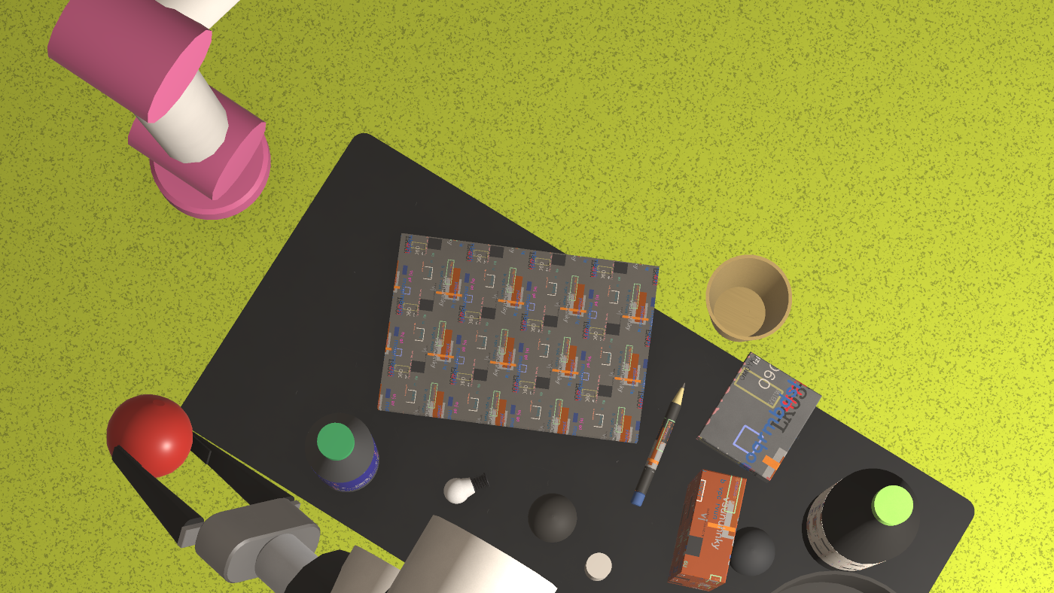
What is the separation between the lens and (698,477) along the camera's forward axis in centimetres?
229.8

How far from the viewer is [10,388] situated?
2.446 metres

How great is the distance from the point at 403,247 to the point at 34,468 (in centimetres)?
37.8

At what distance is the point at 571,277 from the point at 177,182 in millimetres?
357

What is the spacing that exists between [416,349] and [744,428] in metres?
0.296

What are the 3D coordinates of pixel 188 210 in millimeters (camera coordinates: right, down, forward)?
(-298, -76, 2439)

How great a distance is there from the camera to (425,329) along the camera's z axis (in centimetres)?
244.1

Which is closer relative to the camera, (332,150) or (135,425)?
(135,425)

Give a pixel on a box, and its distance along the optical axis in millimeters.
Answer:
(759, 417), 2421 millimeters

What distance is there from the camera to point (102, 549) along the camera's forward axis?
242.6 cm

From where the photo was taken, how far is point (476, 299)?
96.28 inches

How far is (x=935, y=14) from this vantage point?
98.63 inches

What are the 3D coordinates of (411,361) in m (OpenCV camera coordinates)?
(-0.102, 0.057, 2.437)

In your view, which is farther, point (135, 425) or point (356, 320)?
point (356, 320)

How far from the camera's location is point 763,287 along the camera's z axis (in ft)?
7.990

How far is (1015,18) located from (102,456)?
35.70 inches

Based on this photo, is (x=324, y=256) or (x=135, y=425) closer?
(x=135, y=425)

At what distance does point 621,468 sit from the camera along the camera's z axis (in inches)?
96.03
